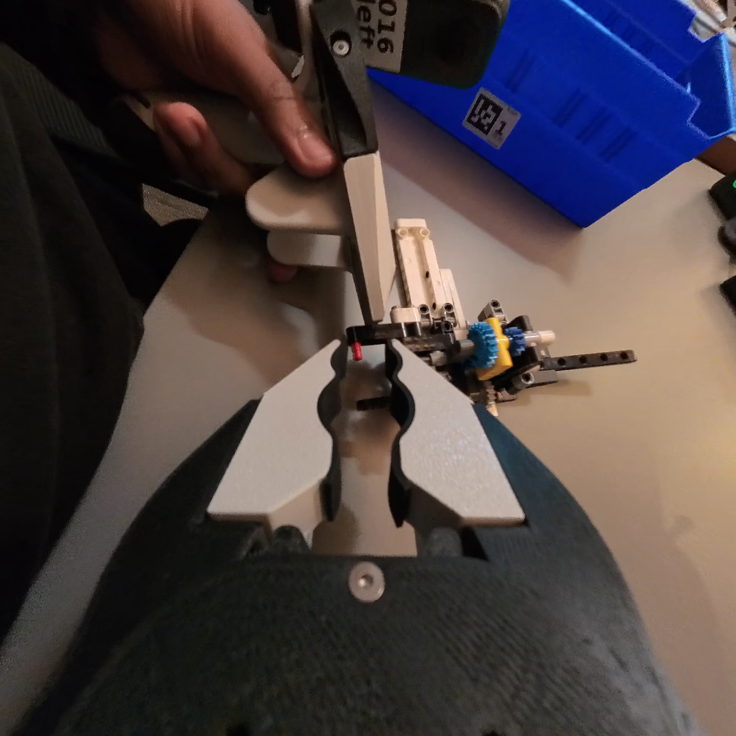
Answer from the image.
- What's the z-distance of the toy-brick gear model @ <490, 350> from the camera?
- It's about 139 millimetres away.
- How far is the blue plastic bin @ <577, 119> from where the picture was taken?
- It's about 234 millimetres away.
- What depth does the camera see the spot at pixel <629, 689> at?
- 40 millimetres.
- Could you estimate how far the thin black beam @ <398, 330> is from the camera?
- That's 152 millimetres.
